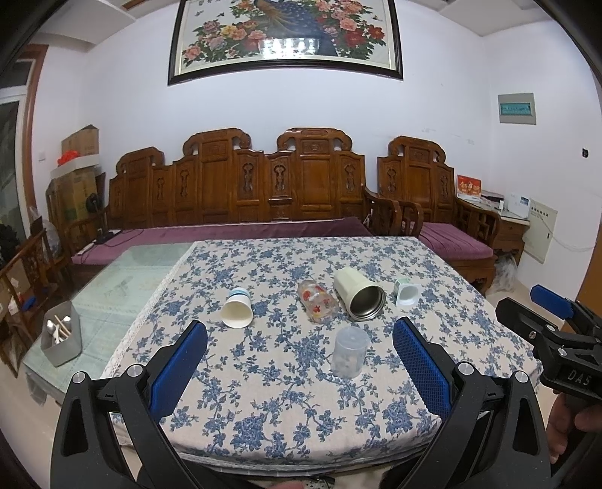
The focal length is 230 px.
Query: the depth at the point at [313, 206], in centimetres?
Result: 156.5cm
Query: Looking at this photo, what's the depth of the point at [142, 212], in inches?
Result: 59.4in
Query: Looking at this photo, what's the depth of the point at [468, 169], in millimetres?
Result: 1524mm
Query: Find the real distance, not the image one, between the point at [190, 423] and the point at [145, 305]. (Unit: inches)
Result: 15.4in
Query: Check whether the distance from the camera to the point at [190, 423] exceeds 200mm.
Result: yes
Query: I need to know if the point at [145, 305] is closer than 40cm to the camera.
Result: no
